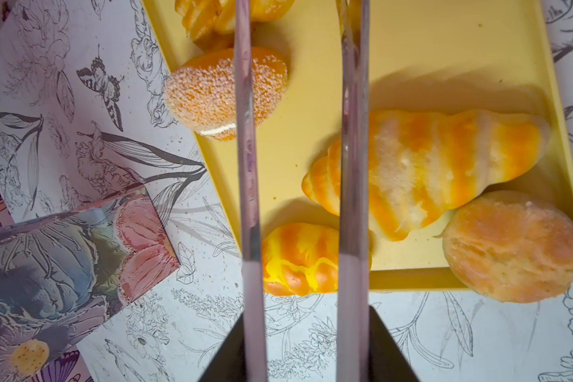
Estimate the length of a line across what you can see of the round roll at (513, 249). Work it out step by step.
True size ≈ 6.1 cm
Edges: (493, 298), (535, 198)
Apparent size = √((535 - 493)² + (298 - 198)²) = 108 px
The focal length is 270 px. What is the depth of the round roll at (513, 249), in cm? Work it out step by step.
Distance = focal length × true size / apparent size = 270 × 6.1 / 108 = 15.2 cm
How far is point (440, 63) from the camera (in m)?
0.172
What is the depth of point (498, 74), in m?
0.161
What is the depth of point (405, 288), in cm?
21.2
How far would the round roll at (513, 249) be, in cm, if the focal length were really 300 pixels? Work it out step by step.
Distance = focal length × true size / apparent size = 300 × 6.1 / 108 = 16.9 cm
